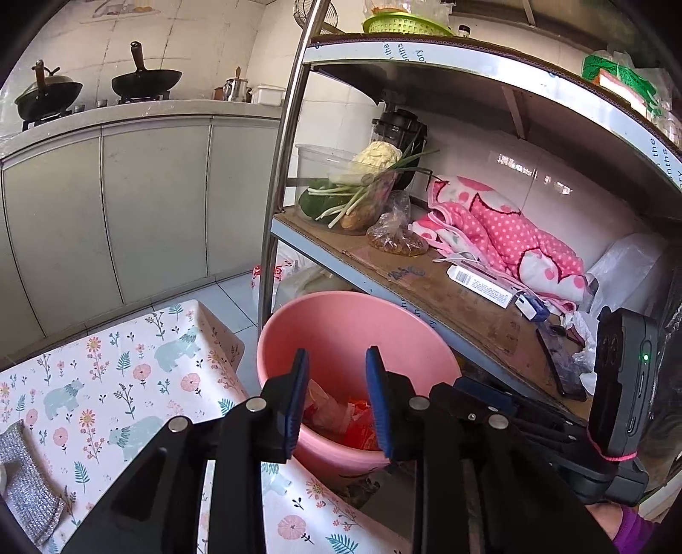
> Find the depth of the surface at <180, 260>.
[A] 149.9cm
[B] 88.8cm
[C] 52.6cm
B
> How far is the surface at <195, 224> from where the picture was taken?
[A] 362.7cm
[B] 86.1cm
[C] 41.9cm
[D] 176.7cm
B
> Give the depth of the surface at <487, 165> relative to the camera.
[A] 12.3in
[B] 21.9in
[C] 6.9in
B
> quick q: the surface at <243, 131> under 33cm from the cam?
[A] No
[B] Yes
A
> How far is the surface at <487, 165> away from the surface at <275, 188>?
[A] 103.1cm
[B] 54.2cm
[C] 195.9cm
B
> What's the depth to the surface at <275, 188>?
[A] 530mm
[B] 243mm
A
